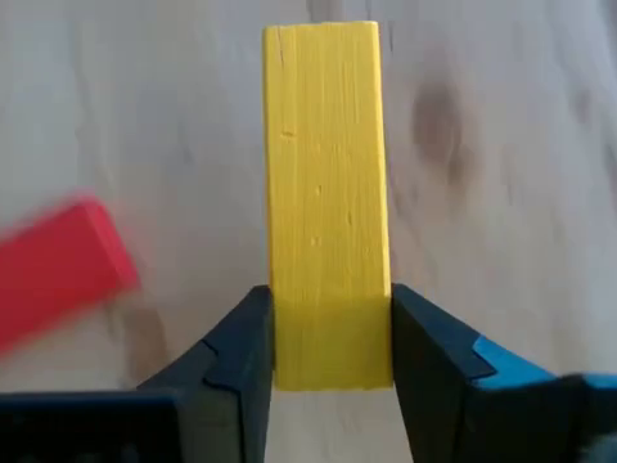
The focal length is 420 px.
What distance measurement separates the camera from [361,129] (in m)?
0.103

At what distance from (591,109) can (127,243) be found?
6.37 inches

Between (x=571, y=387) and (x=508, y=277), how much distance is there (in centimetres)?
10.2

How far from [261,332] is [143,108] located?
0.305ft

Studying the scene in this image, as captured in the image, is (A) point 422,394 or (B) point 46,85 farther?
(B) point 46,85

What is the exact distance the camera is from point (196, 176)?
5.32 inches

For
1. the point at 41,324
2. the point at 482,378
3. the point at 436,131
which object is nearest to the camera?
the point at 482,378

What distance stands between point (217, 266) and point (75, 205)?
0.150 feet

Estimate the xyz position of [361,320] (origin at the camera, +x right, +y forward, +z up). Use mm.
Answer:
(12, 99, -21)

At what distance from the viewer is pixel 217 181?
13.5cm

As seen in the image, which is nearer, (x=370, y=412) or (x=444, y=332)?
(x=444, y=332)

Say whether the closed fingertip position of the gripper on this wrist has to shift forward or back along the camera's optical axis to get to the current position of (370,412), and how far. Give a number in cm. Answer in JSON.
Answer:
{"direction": "forward", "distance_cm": 2.3}

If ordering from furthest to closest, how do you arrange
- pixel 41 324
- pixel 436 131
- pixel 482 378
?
pixel 436 131 → pixel 41 324 → pixel 482 378

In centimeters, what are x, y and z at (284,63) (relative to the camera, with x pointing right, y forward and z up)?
(-0.6, 10.4, 4.2)

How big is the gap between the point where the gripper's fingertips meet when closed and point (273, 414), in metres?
0.047

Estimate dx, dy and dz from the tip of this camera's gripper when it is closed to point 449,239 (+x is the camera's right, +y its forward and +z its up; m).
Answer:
(0.041, 0.029, 0.016)

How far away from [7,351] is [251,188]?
93 mm

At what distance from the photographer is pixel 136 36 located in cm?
13.8

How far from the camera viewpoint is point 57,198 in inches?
5.17

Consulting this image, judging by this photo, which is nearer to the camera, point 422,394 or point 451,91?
point 422,394

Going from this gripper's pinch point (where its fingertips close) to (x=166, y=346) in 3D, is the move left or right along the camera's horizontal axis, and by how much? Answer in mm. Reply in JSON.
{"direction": "left", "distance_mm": 50}

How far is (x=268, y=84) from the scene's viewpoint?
0.339 feet

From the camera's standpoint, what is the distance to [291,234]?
101mm

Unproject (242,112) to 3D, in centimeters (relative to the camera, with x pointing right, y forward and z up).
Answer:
(-2.2, 13.8, 4.0)

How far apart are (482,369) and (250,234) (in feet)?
0.280

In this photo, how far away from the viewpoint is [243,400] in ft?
0.227

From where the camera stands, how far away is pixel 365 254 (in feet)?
0.331
